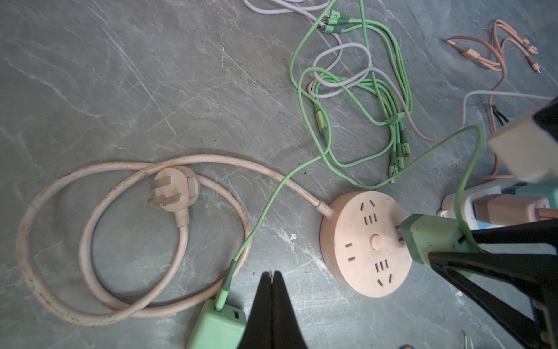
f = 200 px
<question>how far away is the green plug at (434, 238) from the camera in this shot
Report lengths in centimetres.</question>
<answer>16.8cm</answer>
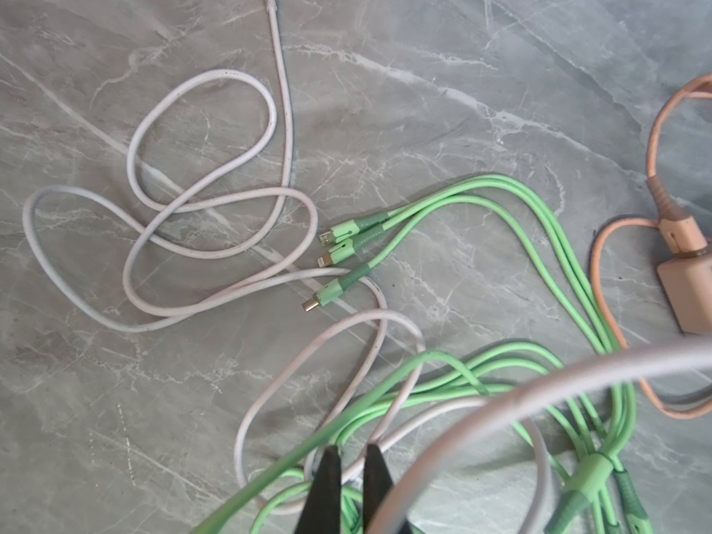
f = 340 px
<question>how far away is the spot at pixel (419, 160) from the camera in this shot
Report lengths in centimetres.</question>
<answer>18.9cm</answer>
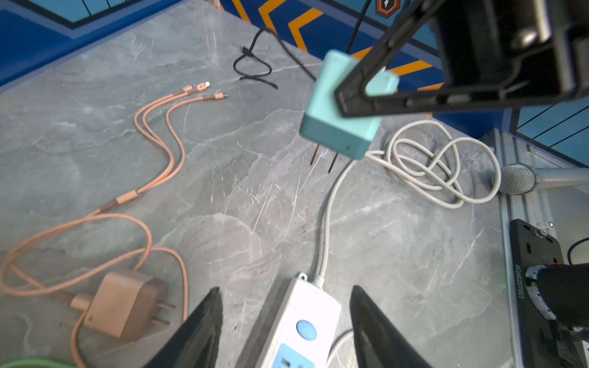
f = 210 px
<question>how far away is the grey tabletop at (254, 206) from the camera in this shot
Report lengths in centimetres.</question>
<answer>26.3cm</answer>
